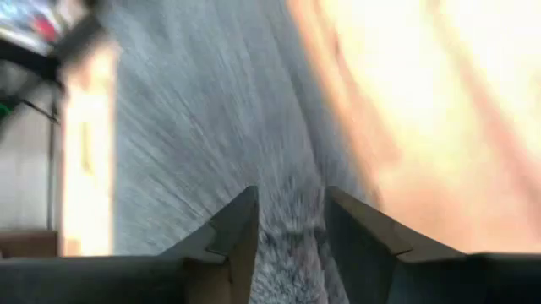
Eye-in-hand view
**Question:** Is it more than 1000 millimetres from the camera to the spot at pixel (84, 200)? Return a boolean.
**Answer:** false

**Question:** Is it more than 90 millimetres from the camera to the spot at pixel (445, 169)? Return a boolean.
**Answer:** true

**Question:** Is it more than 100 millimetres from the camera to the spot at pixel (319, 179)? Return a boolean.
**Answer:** true

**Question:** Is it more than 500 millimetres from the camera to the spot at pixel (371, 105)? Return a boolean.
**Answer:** false

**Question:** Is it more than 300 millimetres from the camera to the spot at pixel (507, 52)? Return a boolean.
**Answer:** false

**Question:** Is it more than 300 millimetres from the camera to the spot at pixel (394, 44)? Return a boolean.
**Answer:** false

